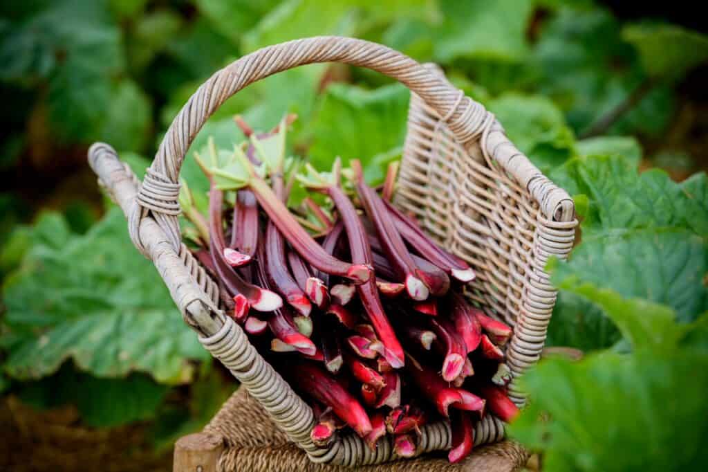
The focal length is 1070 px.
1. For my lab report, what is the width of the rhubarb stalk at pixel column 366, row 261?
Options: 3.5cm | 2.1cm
2.1cm
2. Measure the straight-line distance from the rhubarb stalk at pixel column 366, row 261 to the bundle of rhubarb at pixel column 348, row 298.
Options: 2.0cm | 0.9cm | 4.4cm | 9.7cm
4.4cm
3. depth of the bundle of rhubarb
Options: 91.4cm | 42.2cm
91.4cm
